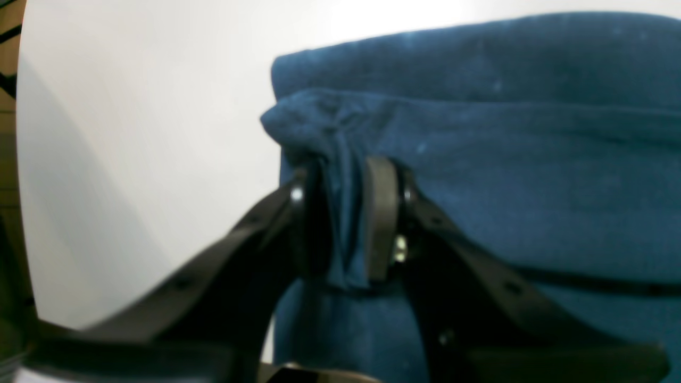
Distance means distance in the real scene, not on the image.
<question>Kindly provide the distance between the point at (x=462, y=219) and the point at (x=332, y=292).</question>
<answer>About 59 millimeters apart.</answer>
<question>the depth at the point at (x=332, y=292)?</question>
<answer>It's about 116 millimeters away.</answer>
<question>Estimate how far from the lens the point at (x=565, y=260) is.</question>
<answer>105 millimeters from the camera.</answer>
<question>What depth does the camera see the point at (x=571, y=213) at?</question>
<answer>104 millimeters or so.</answer>
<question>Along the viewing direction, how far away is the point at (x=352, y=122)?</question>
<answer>Depth: 118 millimeters.</answer>
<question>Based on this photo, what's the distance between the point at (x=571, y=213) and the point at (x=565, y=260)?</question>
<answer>17 millimeters</answer>
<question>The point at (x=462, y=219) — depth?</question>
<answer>That's 113 millimeters.</answer>
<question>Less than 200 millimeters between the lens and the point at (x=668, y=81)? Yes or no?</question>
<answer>yes</answer>
